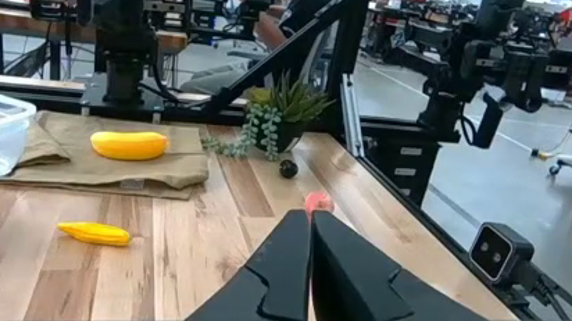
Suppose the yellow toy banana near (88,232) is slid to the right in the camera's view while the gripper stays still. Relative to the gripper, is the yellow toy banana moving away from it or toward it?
Toward it.

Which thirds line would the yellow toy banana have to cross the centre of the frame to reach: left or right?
Right.

